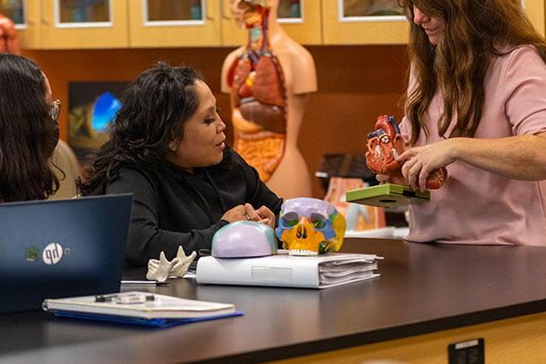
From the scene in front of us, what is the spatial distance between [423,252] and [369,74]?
2880 millimetres

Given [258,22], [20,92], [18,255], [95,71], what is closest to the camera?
[18,255]

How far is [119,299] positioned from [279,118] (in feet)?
11.1

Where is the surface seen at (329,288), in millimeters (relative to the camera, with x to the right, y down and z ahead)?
(101, 190, 3658)

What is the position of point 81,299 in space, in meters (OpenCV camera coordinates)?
(-0.31, 0.19, 3.35)

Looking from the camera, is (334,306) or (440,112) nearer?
(334,306)

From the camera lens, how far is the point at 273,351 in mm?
2913

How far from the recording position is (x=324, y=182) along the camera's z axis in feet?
22.1

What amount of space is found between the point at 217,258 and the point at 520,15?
1.04 metres

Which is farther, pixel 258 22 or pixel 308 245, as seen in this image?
pixel 258 22

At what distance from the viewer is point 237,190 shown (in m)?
4.56

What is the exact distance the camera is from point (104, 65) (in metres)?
8.05

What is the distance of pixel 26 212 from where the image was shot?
3270 mm

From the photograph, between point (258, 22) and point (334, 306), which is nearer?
point (334, 306)

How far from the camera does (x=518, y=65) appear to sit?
14.2ft

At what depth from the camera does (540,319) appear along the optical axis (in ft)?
11.3

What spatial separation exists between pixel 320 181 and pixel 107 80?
134 centimetres

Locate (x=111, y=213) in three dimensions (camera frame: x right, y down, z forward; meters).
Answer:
(-0.27, 0.05, 3.47)

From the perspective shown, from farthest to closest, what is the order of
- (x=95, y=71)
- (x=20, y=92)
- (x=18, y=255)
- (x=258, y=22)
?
(x=95, y=71)
(x=258, y=22)
(x=20, y=92)
(x=18, y=255)

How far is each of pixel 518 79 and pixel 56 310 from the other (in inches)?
53.5

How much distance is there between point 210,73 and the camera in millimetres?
7618

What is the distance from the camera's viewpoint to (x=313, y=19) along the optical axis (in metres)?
6.67

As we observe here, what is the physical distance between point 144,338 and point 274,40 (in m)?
3.59
